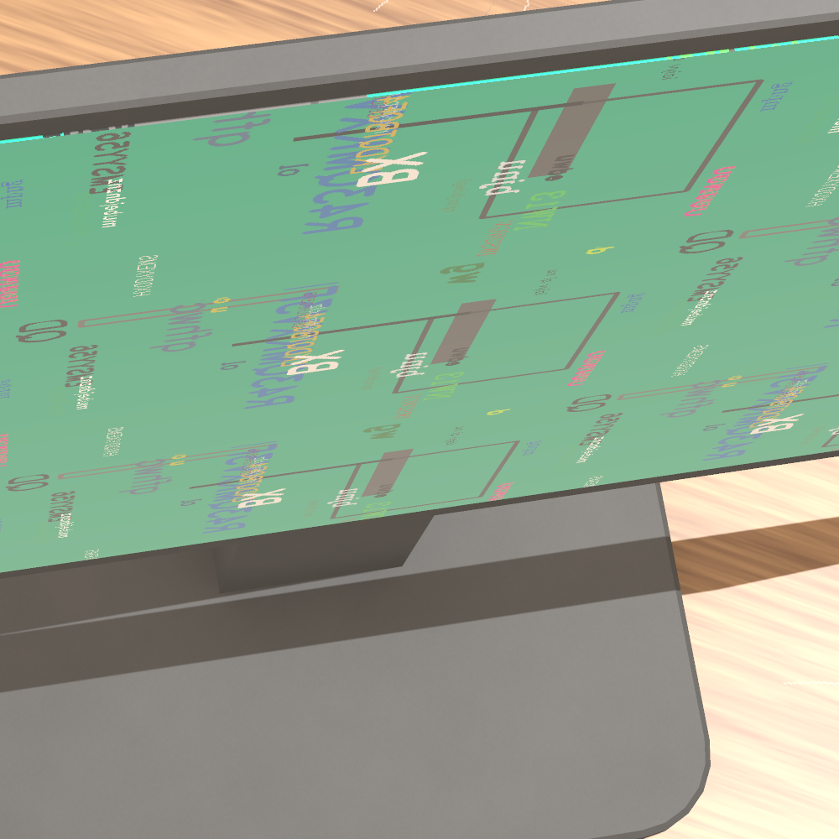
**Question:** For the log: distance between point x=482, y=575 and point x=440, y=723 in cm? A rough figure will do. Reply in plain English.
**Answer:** In the real scene, point x=482, y=575 and point x=440, y=723 are separated by 5 cm, point to point.

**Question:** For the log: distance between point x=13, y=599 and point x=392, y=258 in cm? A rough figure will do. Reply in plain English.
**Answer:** In the real scene, point x=13, y=599 and point x=392, y=258 are separated by 39 cm, point to point.

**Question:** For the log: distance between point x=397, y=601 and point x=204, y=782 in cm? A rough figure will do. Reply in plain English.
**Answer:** In the real scene, point x=397, y=601 and point x=204, y=782 are separated by 8 cm, point to point.

